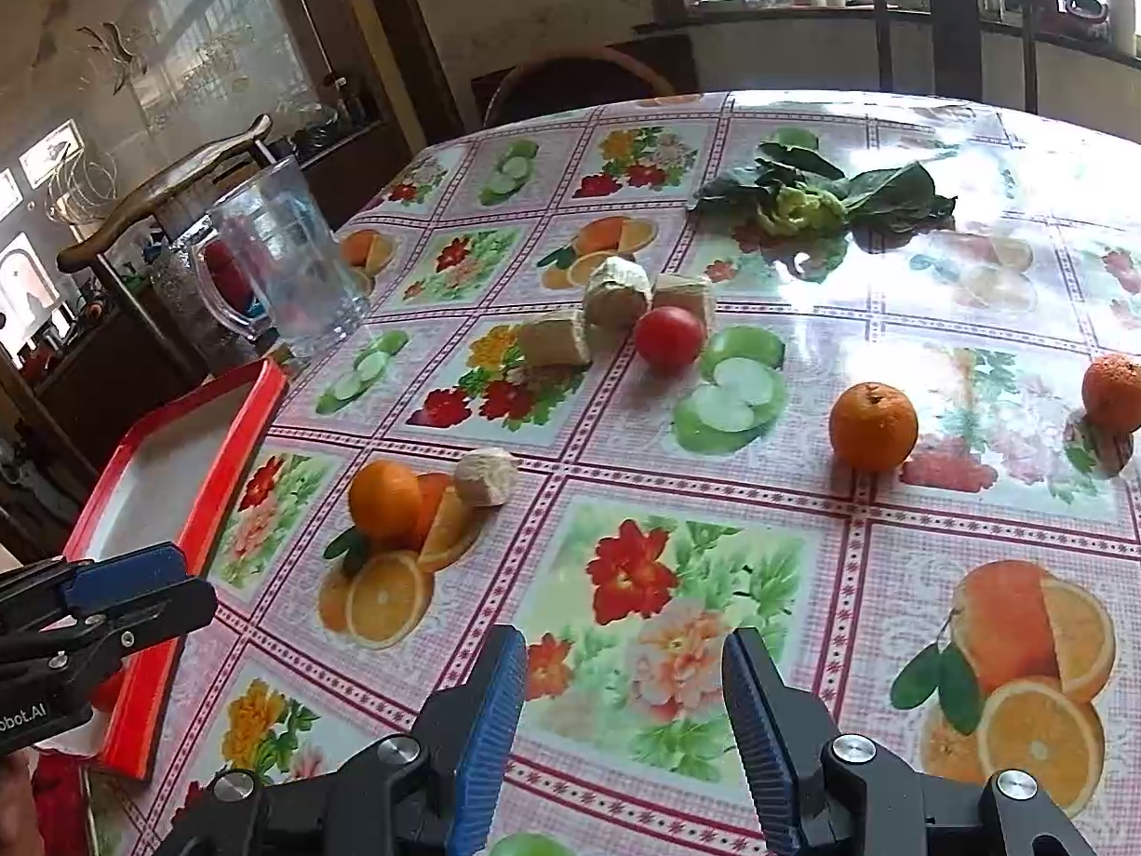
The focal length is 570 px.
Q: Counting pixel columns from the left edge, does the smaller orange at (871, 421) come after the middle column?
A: yes
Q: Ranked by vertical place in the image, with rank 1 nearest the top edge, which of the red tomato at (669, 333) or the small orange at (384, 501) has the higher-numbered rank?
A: the small orange
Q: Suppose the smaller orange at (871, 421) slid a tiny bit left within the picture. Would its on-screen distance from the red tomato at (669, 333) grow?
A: no
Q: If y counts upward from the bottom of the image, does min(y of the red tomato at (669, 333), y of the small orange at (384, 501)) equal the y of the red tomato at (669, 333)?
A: no
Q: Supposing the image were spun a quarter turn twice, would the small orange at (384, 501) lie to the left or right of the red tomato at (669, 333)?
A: right
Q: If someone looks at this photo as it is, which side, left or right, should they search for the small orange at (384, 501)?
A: left
